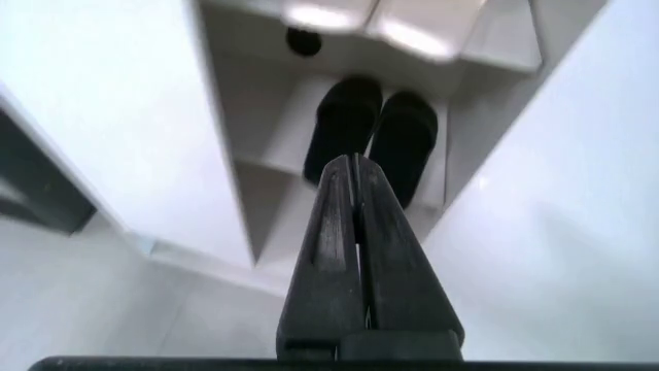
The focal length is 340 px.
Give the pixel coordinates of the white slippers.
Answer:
[381,15]

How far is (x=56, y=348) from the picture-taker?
68.9cm

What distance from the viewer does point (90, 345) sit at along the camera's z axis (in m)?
0.70

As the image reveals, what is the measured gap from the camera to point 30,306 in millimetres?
713
